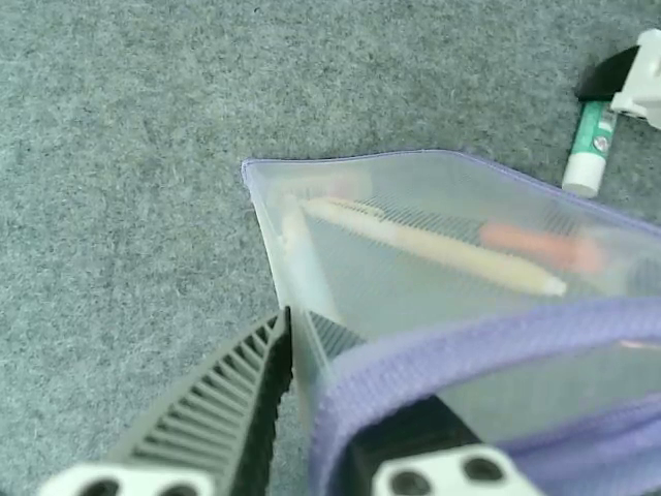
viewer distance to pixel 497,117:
297 mm
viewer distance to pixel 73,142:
269 mm
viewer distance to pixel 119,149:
271 mm
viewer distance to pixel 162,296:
265 mm
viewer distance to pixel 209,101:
280 mm
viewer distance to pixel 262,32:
288 mm
